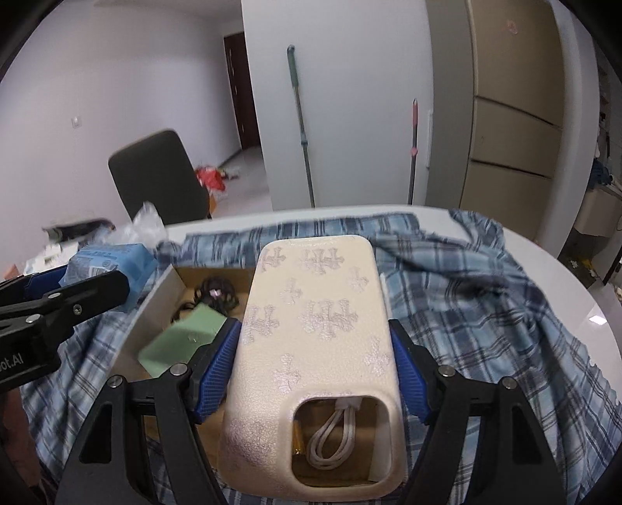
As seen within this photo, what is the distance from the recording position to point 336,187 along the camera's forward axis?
4.356 ft

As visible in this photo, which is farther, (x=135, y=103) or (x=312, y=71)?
(x=135, y=103)

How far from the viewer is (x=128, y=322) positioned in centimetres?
24.0

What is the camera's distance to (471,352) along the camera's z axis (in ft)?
0.588

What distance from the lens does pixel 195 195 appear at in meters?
1.033

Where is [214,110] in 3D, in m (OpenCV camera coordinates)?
(-1.354, -2.123, 2.724)

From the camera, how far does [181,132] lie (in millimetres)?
2120

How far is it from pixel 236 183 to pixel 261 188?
0.429 meters

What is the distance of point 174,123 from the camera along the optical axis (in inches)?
77.54

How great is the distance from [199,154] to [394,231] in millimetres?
2954

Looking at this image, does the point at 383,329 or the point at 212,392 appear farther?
the point at 383,329

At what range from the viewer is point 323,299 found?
118 millimetres

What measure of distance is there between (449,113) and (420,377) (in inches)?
44.69

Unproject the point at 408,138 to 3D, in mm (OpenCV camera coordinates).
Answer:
(527, -646, 1085)

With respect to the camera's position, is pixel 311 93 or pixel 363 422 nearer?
pixel 363 422

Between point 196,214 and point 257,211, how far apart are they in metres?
0.977

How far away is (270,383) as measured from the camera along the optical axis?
86 mm
